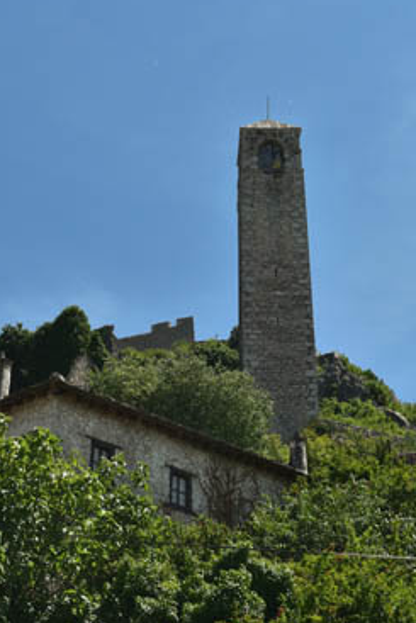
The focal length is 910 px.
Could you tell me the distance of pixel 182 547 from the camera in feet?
59.4

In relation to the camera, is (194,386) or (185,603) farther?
(194,386)

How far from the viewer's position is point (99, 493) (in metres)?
16.0

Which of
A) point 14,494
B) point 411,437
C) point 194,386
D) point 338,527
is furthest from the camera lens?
point 411,437

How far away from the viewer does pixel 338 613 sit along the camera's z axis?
14.9 meters

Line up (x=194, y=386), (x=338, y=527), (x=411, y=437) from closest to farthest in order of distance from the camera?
(x=338, y=527) → (x=194, y=386) → (x=411, y=437)

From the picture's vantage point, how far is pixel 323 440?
33.7m

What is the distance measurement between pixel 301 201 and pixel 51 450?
111 ft

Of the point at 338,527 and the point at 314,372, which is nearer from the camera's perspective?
the point at 338,527

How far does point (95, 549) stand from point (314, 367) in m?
29.2

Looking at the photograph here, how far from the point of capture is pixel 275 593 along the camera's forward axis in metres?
15.9

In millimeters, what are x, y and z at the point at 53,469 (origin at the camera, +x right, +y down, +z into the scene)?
(-2703, 2766, 15829)

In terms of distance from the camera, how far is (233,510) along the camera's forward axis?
23.8m

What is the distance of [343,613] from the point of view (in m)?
14.8

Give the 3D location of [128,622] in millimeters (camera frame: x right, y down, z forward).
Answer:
(-1324, 5162, 14932)

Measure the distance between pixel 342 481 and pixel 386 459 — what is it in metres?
3.17

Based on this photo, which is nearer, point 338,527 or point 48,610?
point 48,610

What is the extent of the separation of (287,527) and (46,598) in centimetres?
798

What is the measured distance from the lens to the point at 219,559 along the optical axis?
1633cm

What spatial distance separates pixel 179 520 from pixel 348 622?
327 inches

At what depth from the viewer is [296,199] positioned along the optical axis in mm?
47946

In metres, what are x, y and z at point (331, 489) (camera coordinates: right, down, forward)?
(3.29, 4.75, 24.18)

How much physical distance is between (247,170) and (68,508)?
3513 cm
